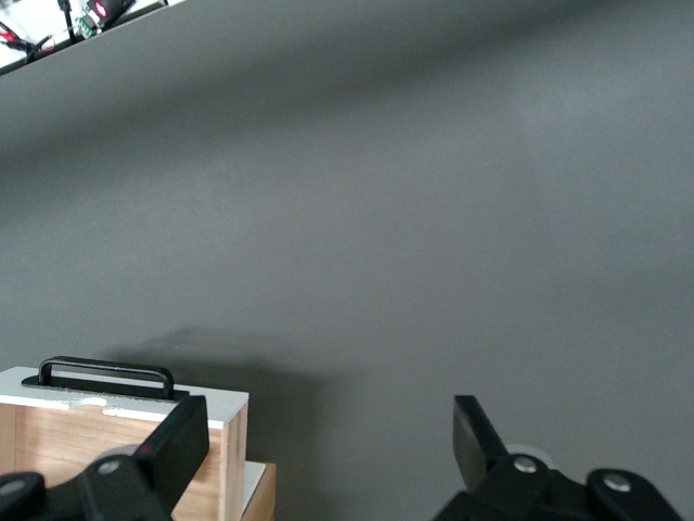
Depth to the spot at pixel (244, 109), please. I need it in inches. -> 22.4
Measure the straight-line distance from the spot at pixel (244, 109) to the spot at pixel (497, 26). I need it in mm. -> 344
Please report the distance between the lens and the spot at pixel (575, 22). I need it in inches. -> 20.3
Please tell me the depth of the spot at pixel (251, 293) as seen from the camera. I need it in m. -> 0.611
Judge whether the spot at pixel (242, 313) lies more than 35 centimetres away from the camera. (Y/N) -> Y
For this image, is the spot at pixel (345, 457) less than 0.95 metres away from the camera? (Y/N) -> Y
